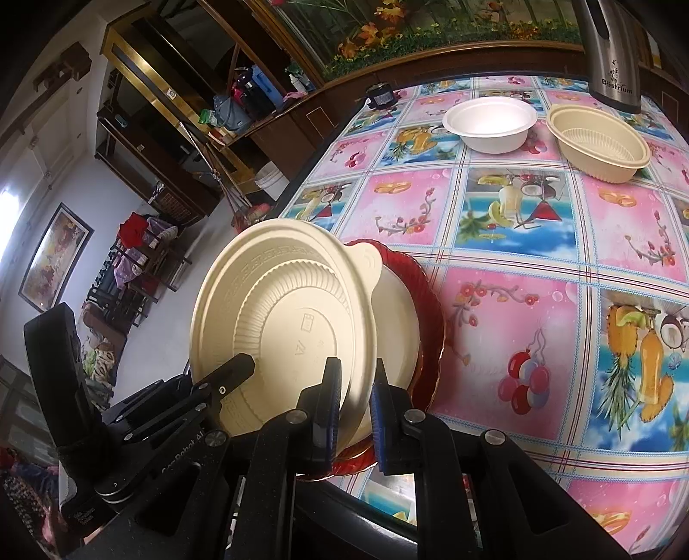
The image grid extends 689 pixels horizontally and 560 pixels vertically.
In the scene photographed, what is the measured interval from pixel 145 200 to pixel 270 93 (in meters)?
3.709

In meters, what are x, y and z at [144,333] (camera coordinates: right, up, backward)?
(-2.738, -0.477, -2.691)

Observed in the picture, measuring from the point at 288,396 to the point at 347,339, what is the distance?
0.059 m

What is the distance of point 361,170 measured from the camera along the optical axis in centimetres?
38.9

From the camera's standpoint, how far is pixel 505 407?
0.153 meters

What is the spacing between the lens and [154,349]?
228.2 centimetres

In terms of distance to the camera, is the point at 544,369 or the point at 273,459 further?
the point at 544,369

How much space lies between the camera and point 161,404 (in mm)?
146

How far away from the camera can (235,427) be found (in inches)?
5.76

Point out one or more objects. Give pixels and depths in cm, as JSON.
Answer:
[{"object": "glossy fruit-print cover", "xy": [517, 302], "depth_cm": 18.4}]

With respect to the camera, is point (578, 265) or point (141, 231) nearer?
point (578, 265)

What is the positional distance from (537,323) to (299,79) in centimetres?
167.6

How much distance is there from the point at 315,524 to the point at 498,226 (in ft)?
1.059

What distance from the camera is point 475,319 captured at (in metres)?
0.197

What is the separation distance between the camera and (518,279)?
192 mm

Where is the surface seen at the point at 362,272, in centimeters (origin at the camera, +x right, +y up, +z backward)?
(0.5, 1.1, -11.3)

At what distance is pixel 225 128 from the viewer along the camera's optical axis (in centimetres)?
149.3

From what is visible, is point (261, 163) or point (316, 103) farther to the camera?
point (261, 163)
